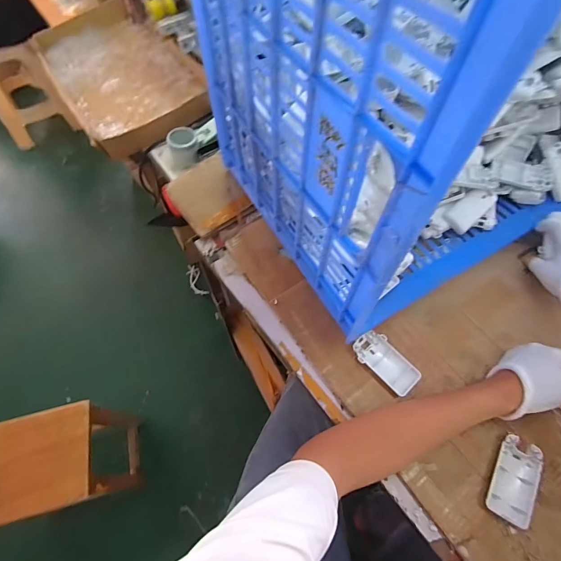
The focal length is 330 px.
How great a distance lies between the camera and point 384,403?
0.455 metres

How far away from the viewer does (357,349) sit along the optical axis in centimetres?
47.8

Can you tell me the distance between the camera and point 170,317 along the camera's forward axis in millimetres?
1423

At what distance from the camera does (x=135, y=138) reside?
2.242ft

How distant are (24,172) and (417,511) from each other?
1938 mm

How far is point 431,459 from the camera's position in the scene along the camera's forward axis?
41.9 cm

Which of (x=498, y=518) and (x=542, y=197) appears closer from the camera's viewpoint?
(x=498, y=518)

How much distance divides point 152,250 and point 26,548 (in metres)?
1.063

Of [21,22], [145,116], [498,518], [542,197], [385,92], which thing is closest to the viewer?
[385,92]

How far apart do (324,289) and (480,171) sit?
327 millimetres

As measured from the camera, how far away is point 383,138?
9.75 inches

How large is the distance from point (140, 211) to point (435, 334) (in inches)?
51.18

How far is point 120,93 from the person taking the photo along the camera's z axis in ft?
2.547

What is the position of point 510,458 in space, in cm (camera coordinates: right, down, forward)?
(28.4, 22.0, 40.7)

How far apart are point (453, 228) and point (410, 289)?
135 mm

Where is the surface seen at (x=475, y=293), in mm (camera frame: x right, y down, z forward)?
(310, 21, 525)

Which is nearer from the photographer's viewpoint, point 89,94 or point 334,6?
point 334,6

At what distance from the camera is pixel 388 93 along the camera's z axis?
8.93 inches

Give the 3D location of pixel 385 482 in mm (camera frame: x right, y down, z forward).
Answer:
(131, 253, 414)

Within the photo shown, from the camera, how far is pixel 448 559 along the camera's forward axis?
0.376 metres

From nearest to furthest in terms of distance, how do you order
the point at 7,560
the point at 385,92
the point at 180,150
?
the point at 385,92 < the point at 180,150 < the point at 7,560

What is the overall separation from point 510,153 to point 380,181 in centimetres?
42.2

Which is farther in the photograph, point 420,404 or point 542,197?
point 542,197
